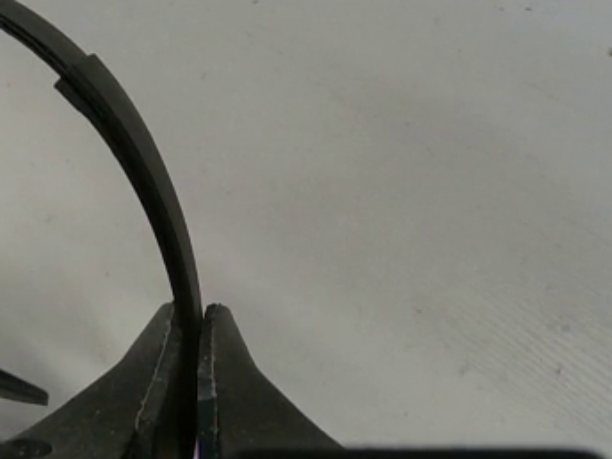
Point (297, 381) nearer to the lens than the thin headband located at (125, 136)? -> No.
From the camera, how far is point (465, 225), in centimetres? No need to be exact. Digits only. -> 41
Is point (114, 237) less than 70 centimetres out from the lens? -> Yes.
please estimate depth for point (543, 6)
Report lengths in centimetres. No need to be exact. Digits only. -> 43
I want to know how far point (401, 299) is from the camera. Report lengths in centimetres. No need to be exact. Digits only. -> 41
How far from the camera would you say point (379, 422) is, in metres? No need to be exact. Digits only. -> 0.39
